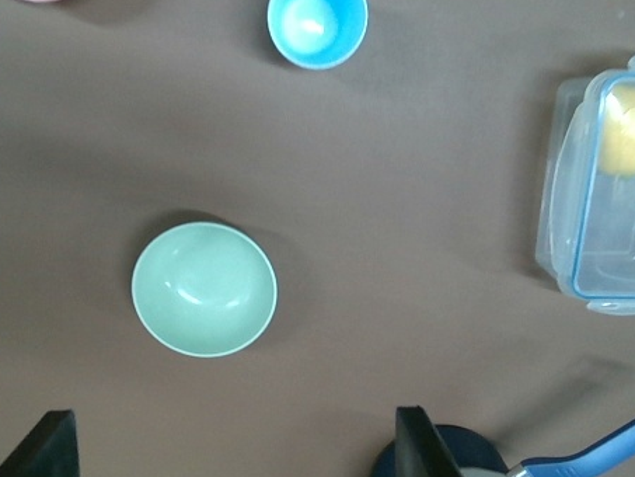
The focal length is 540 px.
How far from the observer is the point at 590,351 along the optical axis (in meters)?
0.61

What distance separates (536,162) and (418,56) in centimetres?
15.6

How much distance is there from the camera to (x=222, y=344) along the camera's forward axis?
1.770 feet

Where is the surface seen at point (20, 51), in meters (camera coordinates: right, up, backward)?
(-0.271, 0.171, -0.466)

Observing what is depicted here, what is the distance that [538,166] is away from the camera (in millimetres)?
541

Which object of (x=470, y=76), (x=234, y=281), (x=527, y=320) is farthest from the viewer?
(x=527, y=320)

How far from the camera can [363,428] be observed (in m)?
0.62

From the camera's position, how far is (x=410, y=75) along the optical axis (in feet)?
1.66

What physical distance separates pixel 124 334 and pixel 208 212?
0.532 ft

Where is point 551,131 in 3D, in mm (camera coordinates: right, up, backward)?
(223, 103, -533)

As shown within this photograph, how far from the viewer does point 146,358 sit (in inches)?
22.51

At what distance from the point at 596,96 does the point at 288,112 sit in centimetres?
26.1

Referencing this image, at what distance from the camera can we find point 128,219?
524 millimetres

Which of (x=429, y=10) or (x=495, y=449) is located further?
(x=495, y=449)

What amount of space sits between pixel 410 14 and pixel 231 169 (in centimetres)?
21.6

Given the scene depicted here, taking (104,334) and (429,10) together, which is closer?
(429,10)

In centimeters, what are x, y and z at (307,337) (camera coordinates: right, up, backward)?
(-1.1, -10.4, -57.9)

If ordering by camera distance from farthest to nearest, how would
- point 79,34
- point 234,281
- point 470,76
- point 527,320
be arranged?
point 527,320 > point 234,281 > point 470,76 > point 79,34

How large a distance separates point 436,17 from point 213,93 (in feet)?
0.70

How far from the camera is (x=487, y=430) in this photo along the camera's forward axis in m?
0.63

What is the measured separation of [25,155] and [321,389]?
0.39 m

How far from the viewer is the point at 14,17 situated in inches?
18.01

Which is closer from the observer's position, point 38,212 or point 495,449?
point 38,212
